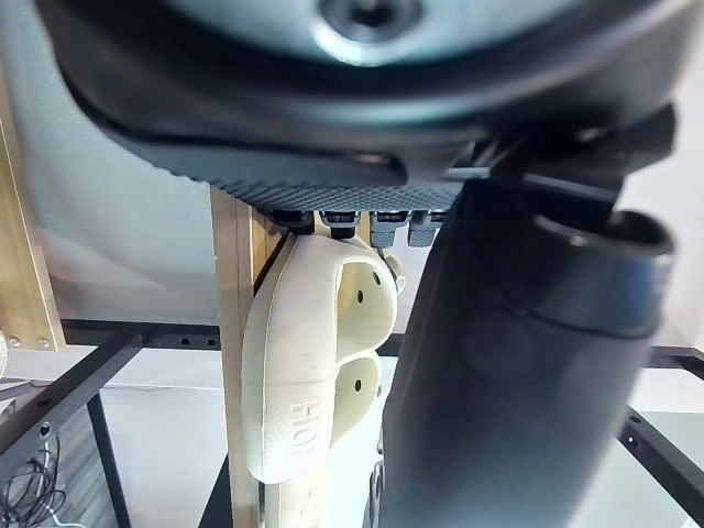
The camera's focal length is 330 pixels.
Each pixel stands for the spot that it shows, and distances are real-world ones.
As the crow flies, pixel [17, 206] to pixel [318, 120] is 17.0 in.
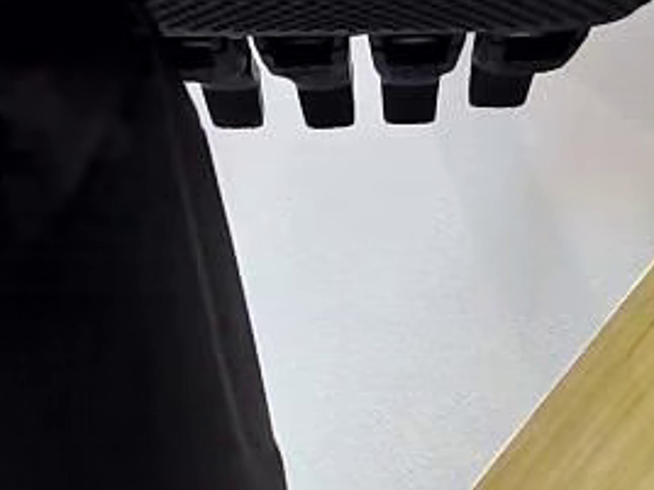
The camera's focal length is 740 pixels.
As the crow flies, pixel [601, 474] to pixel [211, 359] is 5.7 in.
